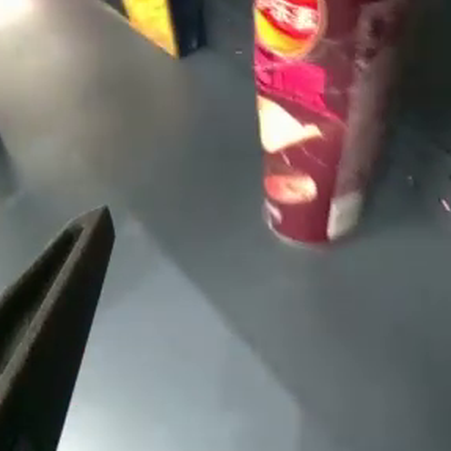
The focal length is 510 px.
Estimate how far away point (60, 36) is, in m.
0.501
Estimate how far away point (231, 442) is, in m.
0.276
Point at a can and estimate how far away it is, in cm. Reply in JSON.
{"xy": [330, 0], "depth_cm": 20.7}
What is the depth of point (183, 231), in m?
0.358
